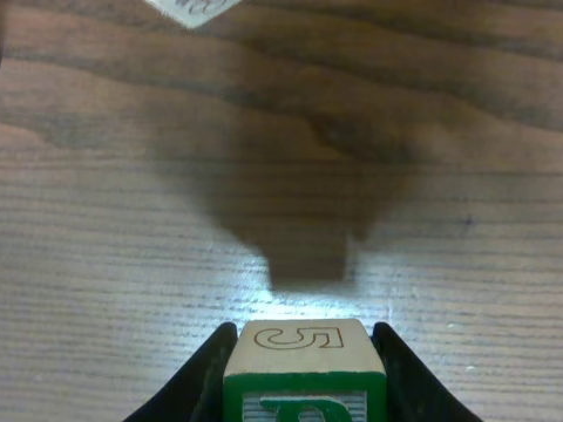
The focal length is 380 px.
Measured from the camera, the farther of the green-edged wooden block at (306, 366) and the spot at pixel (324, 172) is the spot at pixel (324, 172).
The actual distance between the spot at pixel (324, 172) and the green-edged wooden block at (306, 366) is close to 57 millimeters.
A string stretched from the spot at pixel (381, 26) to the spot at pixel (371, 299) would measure 81 millimeters.
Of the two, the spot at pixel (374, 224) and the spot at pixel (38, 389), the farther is the spot at pixel (38, 389).
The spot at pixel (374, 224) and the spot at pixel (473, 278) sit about 37 millimeters from each other.
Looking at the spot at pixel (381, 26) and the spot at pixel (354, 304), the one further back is the spot at pixel (354, 304).
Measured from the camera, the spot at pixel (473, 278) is 117 millimeters away.
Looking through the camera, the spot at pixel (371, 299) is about 121 millimeters away.
